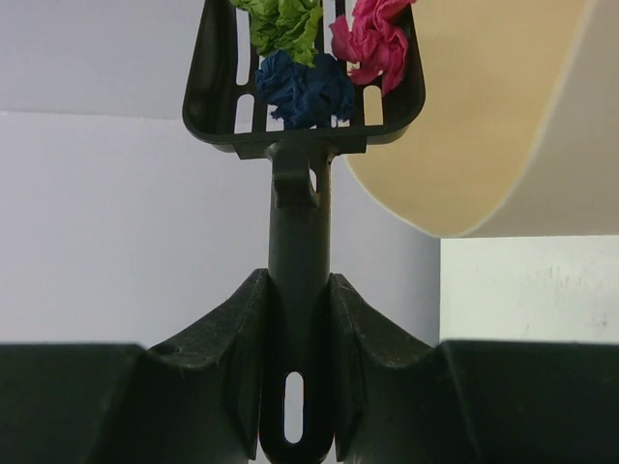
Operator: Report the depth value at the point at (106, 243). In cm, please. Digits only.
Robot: 58.7
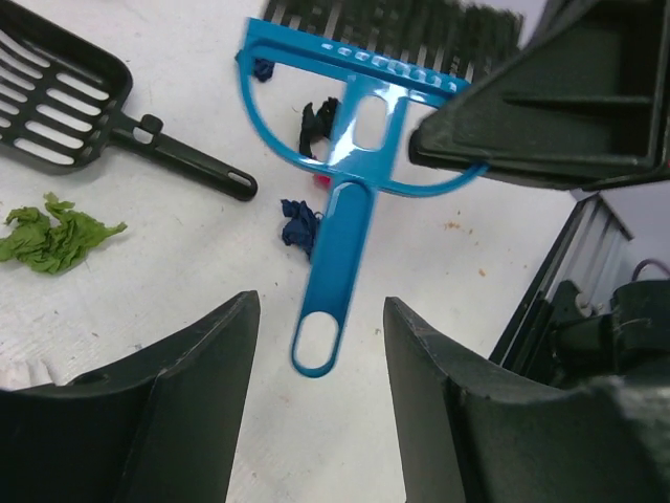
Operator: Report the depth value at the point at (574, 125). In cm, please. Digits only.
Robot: 15.1
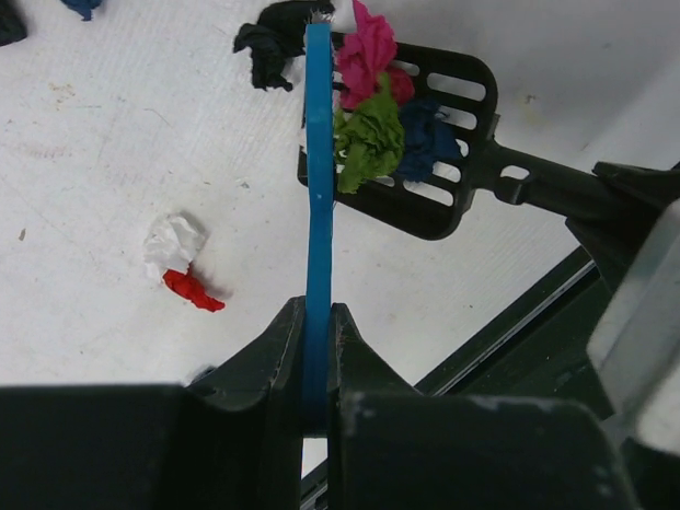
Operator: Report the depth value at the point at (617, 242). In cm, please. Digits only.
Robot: 18.7
